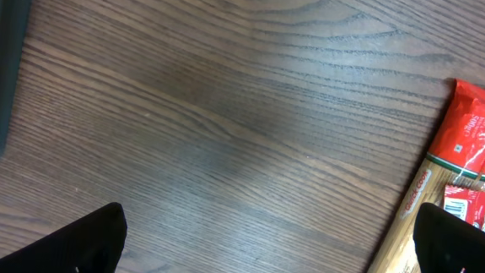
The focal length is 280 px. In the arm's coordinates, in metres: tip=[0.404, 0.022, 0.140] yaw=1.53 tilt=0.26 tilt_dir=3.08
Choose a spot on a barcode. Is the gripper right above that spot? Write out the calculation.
Barcode: at (455, 204)
Where the gripper would land: (263, 127)
Error right in the image ≈ 0.150 m
Error up in the image ≈ -0.052 m
Image right, in the arm's axes = (cos(yaw), sin(yaw)) = (cos(1.53), sin(1.53)) = (0.041, 0.999)
Image up, in the arm's axes = (-sin(yaw), cos(yaw)) = (-0.999, 0.041)
Move = error right · image right + error up · image up = 0.150 · (0.041, 0.999) + (-0.052) · (-0.999, 0.041) = (0.058, 0.148) m
Goal = tip + move = (0.404, 0.022) + (0.058, 0.148) = (0.462, 0.170) m
Distance to move = √(0.058² + 0.148²) = 0.159 m
Lined up (within 0.02 m)? 0.159 ≥ 0.02, so no
